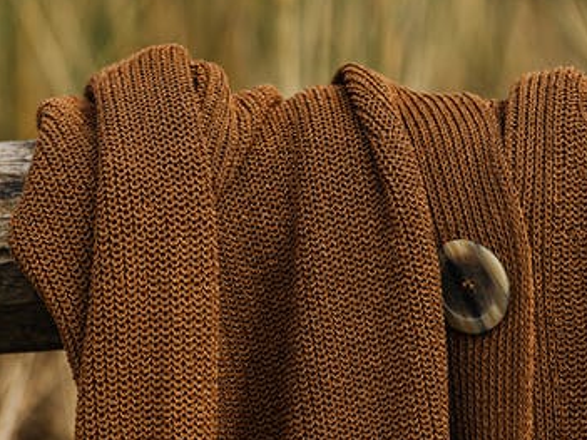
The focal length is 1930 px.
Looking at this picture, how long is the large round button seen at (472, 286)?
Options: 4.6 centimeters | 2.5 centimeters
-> 2.5 centimeters
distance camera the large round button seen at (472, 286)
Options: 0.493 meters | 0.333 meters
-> 0.493 meters
